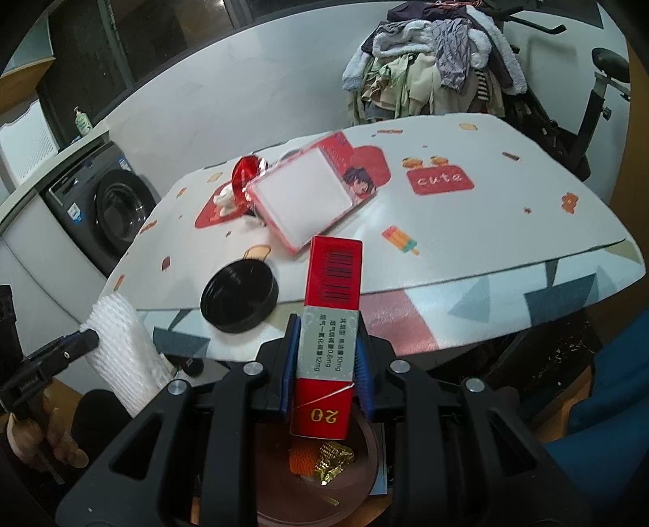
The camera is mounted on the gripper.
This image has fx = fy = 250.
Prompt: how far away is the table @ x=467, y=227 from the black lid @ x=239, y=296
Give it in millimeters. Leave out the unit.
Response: 277

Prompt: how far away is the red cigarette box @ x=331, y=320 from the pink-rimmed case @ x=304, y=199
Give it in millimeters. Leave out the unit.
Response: 216

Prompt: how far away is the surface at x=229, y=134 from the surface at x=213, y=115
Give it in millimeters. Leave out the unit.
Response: 142

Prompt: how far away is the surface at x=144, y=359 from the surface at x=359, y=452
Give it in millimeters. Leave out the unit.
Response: 489

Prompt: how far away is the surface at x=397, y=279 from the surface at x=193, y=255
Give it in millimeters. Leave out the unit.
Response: 319

